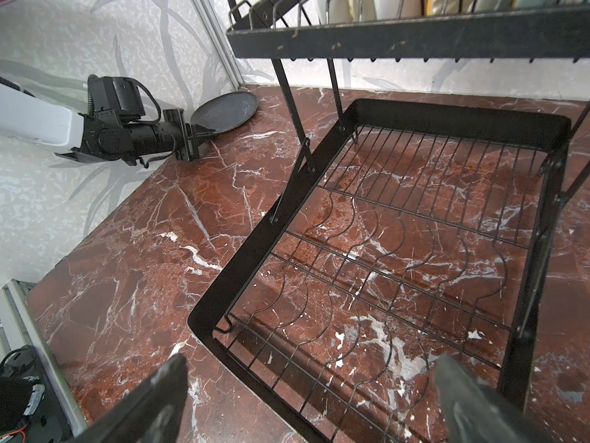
### 600 mm — is the black dish rack at x=255, y=244 closer than that to the camera? (Y/N)
Y

### Distance from camera: which is greater, pixel x=19, y=50 or the plate at x=228, y=110?
the plate at x=228, y=110

### Roughly how much farther back than pixel x=557, y=340 is pixel x=364, y=196?
171 mm

